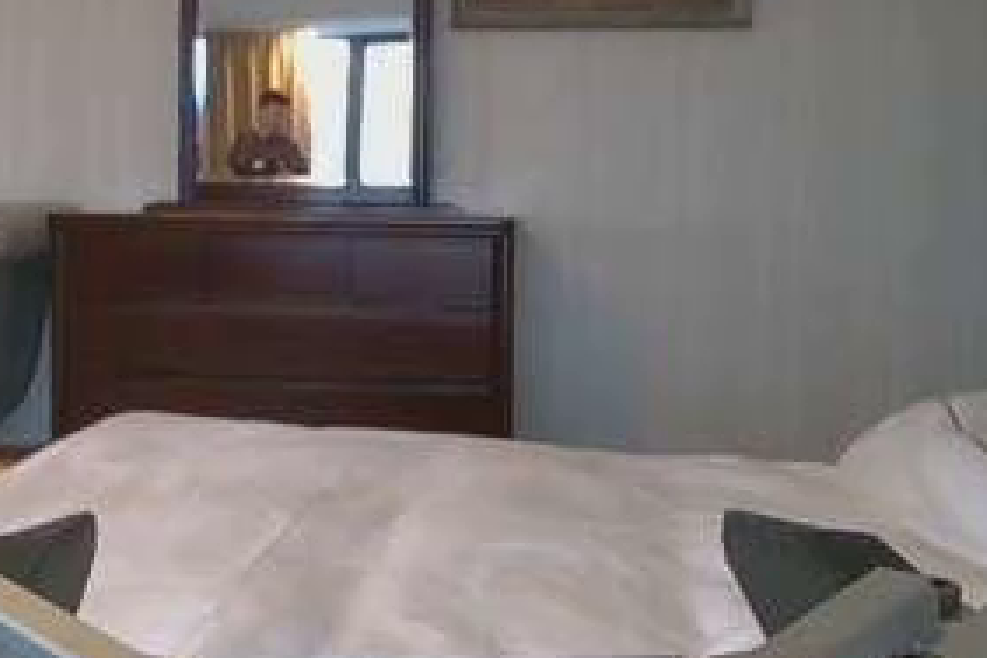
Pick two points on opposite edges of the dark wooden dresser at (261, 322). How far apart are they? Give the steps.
Physical size: about 107.2 cm
Edges: (57, 322), (512, 322)
Size in pixels = 512 - 57 = 455 px
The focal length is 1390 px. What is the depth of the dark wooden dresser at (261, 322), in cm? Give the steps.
Depth = focal length * physical size / size in pixels = 1390 * 107.2 / 455 = 327.5 cm
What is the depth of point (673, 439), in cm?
352.3
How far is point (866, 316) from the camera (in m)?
3.454
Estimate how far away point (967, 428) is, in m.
1.534
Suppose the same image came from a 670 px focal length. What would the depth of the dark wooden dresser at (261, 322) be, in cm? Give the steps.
Depth = focal length * physical size / size in pixels = 670 * 107.2 / 455 = 157.9 cm
